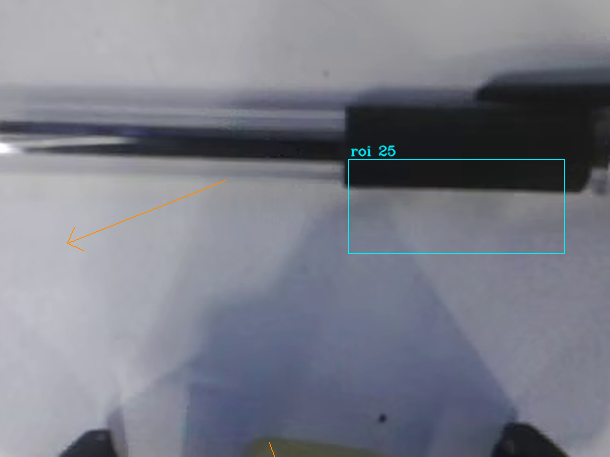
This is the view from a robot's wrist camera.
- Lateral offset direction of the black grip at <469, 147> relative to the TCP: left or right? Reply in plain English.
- The answer is right.
